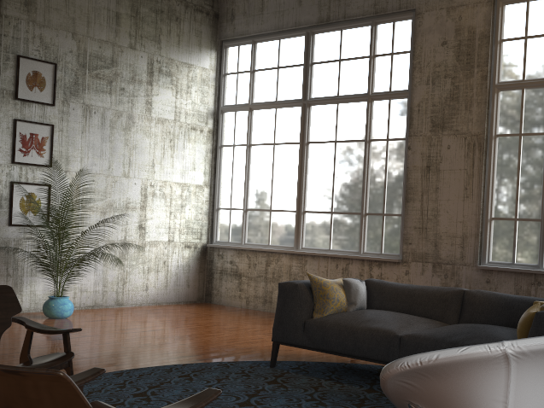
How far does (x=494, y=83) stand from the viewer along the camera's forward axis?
932cm

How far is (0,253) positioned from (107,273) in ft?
5.41

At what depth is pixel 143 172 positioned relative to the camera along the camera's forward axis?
11722mm

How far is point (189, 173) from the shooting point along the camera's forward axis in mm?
12381

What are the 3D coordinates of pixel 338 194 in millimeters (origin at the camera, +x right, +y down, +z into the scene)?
(967, -142, 10948)

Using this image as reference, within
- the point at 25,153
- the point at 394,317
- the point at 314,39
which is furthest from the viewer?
the point at 314,39

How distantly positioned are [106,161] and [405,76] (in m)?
4.46

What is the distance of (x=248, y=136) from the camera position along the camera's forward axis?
12.2 meters

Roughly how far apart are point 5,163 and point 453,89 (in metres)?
5.87

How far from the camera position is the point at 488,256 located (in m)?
9.24

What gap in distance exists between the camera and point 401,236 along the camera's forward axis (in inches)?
398

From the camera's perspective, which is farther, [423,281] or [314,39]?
[314,39]

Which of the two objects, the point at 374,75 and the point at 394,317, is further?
the point at 374,75

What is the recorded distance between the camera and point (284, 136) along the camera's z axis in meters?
11.7

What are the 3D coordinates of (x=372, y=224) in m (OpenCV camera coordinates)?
(1.41, 0.29, 10.50)

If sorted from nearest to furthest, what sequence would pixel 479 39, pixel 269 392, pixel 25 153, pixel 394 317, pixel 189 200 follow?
1. pixel 269 392
2. pixel 394 317
3. pixel 479 39
4. pixel 25 153
5. pixel 189 200

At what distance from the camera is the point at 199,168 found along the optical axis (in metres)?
12.5

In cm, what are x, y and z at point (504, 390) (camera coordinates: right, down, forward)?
(77, 62, 244)

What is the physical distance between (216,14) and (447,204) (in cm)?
543

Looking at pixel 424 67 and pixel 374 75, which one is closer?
pixel 424 67

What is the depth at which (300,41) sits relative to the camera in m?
11.6

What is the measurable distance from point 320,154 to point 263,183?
1214 mm

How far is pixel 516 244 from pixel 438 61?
262cm
